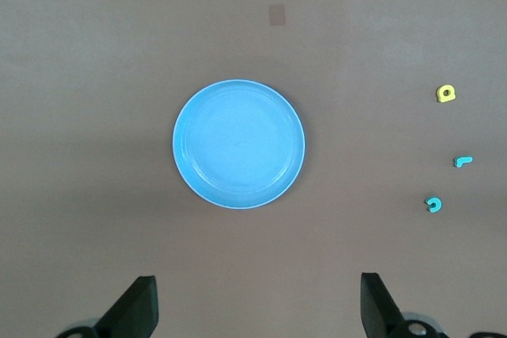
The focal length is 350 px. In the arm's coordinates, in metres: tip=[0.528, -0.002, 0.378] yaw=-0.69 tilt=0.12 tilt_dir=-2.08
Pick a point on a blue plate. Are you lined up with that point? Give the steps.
Blue plate: at (239, 143)
Spot straight below the gripper: (270, 142)
Gap right in the image: about -0.048 m
Gap up in the image: about -0.001 m
Image right, in the arm's axes = (cos(yaw), sin(yaw)) = (cos(-0.69), sin(-0.69)) = (0.771, -0.637)
Image up, in the arm's axes = (-sin(yaw), cos(yaw)) = (0.637, 0.771)
Move = gap right * image right + gap up * image up = -0.048 * (0.771, -0.637) + (-0.001) * (0.637, 0.771) = (-0.038, 0.030) m
New position = tip + move = (0.528, -0.002) + (-0.038, 0.030) = (0.490, 0.028) m
Distance to move = sqrt((-0.038)^2 + 0.030^2) = 0.048 m
Lined up (within 0.02 m)? 0.048 >= 0.02, so no
